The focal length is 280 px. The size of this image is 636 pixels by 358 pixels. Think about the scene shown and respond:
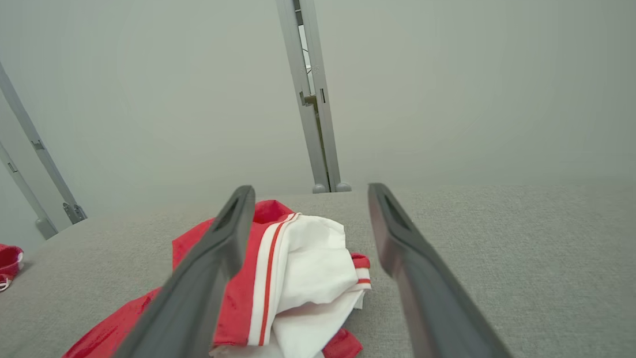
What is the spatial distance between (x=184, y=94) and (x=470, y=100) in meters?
0.715

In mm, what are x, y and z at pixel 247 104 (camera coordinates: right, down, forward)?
(-188, -198, 739)

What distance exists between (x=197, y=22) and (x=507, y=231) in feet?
2.469

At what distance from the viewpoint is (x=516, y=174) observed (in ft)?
2.267

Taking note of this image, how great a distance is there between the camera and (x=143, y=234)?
18.09 inches

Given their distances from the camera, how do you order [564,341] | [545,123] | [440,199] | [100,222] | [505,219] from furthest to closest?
[545,123]
[100,222]
[440,199]
[505,219]
[564,341]

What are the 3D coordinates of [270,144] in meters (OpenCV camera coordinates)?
(-0.130, -0.096, 0.779)

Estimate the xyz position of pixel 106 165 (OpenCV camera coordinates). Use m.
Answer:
(-0.721, -0.047, 0.921)

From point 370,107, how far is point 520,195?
0.380 m

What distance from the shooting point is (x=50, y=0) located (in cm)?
69.6

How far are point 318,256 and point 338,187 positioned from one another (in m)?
0.548

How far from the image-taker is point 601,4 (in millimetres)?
523

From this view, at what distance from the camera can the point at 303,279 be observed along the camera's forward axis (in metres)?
0.239

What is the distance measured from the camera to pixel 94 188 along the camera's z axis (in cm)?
98.1

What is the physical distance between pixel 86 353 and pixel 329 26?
2.216ft

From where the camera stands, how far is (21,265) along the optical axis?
429 millimetres

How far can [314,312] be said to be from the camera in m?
0.229

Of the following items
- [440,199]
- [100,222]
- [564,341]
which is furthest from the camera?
[100,222]

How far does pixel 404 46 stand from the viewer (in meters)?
0.617

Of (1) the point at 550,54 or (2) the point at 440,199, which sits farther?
(1) the point at 550,54

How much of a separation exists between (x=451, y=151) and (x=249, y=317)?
63.8 cm

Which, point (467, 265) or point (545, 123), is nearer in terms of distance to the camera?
point (467, 265)
